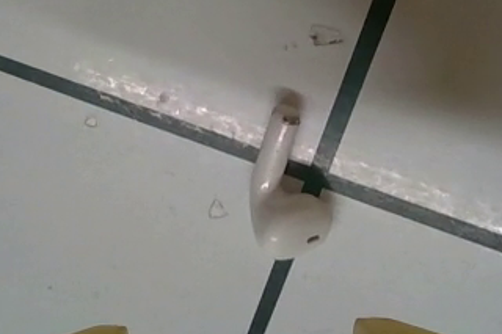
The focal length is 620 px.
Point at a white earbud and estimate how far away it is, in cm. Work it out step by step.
Location: (291, 220)
Opposite edges: (264, 136), (303, 252)
Span in pixels = √((303 - 264)² + (252 - 136)²) = 122 px
True span ≈ 2.6 cm
Distance from the camera = focal length × true span / span in pixels = 620 × 2.6 / 122 = 13.2 cm
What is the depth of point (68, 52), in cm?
13.5
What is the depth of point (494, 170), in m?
0.121
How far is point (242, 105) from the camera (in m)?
0.130
